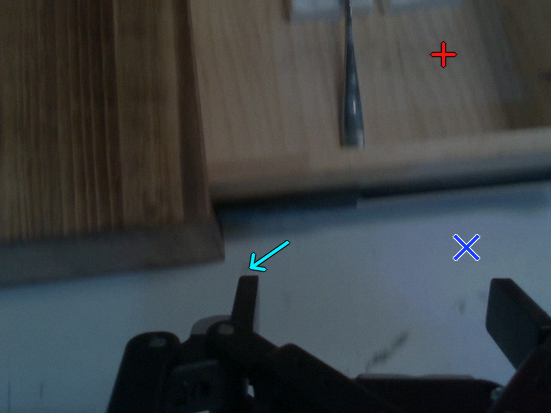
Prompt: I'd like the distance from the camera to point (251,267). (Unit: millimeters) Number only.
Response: 428

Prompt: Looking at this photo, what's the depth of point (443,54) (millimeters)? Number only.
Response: 471

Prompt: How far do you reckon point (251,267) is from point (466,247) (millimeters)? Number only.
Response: 182

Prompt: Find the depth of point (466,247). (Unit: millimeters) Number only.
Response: 441

